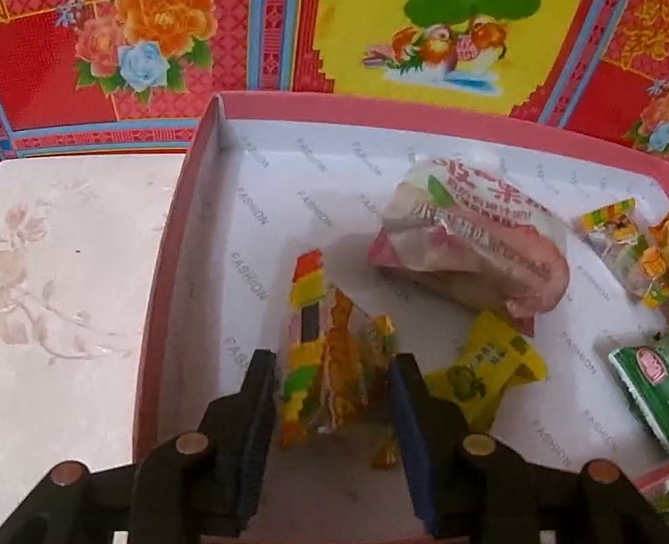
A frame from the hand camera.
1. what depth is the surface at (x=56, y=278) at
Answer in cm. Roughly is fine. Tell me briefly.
14 cm.
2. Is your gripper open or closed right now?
It is open.
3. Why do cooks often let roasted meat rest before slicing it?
Resting helps the meat keep more of its juices when it is cut.
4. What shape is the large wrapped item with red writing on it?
It has a plump, rounded shape.
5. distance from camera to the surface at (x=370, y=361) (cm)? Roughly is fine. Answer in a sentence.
It's about 12 cm away.
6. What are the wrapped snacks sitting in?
They are sitting in a shallow box with a white inside and pinkish-red edges.
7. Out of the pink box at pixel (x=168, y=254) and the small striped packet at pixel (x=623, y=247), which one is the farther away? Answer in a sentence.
The small striped packet is more distant.
